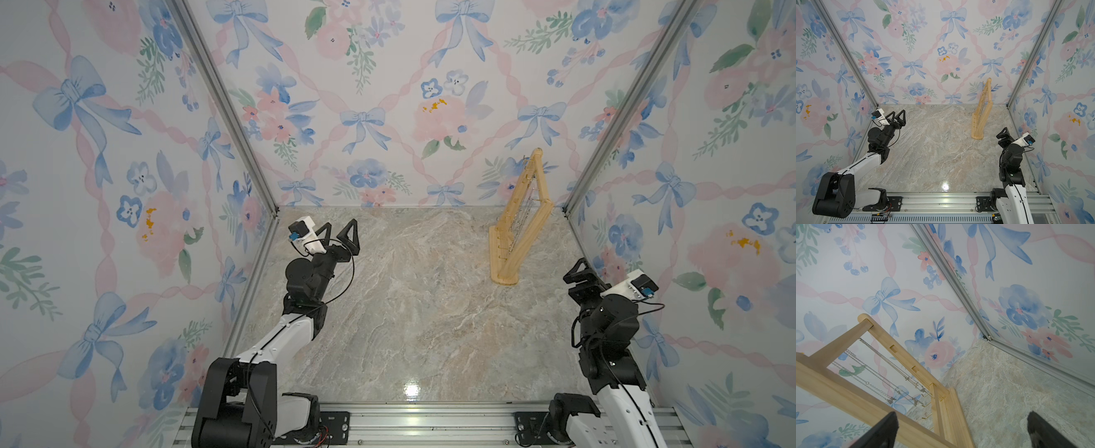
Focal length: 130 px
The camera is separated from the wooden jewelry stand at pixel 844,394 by 6.6 inches.
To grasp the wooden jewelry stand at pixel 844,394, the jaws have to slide left.
